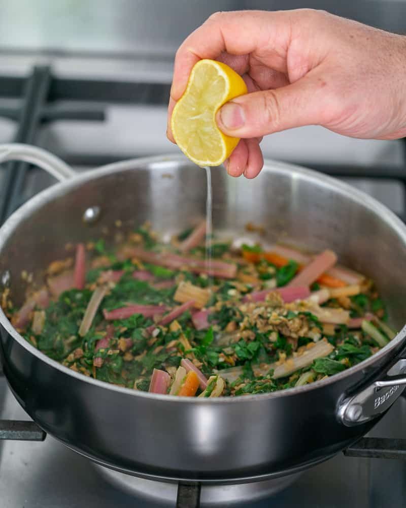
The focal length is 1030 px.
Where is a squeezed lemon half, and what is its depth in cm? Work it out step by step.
Location: (204, 112)
Endpoints: (198, 165), (214, 60)
Size in the image = √((214 - 198)² + (165 - 60)²) = 106 px
Actual size ≈ 6.8 cm
Distance = focal length · actual size / size in the image = 1030 · 6.8 / 106 = 66.1 cm
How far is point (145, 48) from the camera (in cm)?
94.1
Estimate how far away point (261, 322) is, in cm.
70.3
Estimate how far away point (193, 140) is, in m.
0.677
